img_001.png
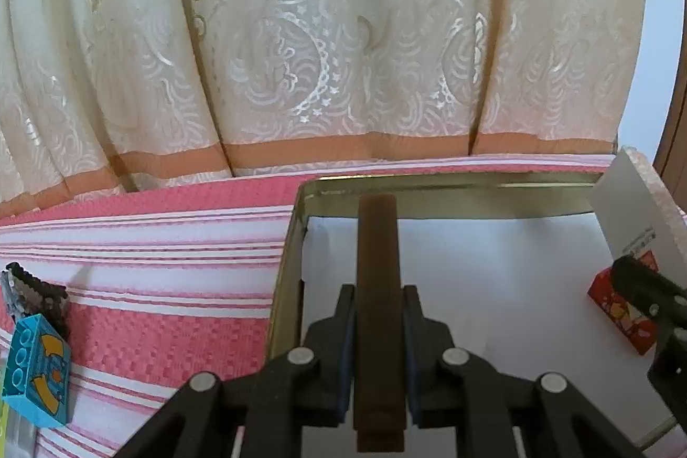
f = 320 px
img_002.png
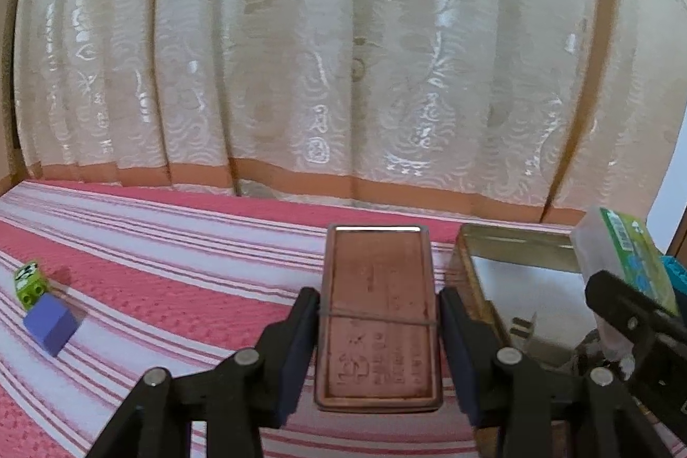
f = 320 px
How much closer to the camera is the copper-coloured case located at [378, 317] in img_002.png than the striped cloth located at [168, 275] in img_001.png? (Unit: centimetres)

9.7 cm.

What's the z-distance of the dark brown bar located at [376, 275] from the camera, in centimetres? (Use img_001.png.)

About 11.1 cm.

